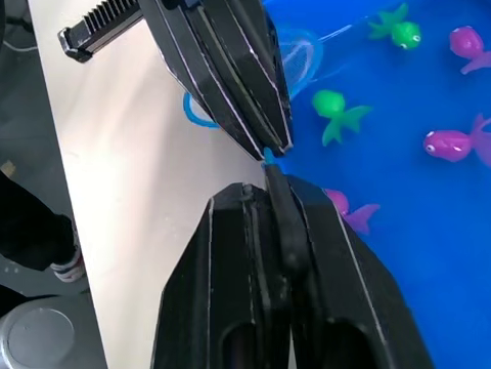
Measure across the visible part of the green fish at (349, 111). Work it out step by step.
True size ≈ 2.8 cm
Edges: (326, 117), (370, 106)
Apparent size = √((370 − 326)² + (117 − 106)²) = 45 px
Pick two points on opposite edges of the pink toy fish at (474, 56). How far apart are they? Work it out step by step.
True size ≈ 2.1 cm
Edges: (462, 72), (483, 45)
Apparent size = √((483 − 462)² + (72 − 45)²) = 34 px
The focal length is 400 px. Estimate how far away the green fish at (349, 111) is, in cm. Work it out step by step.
Distance from the camera = focal length × true size / apparent size = 400 × 2.8 / 45 = 24.9 cm
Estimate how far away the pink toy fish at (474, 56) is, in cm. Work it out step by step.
Distance from the camera = focal length × true size / apparent size = 400 × 2.1 / 34 = 24.7 cm
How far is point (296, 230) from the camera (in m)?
0.069
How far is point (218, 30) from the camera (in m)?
0.114
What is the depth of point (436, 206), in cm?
20.7
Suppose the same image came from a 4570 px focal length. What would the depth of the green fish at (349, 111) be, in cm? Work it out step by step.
Distance from the camera = focal length × true size / apparent size = 4570 × 2.8 / 45 = 284.4 cm
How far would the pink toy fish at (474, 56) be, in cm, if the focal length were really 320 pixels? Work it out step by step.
Distance from the camera = focal length × true size / apparent size = 320 × 2.1 / 34 = 19.8 cm
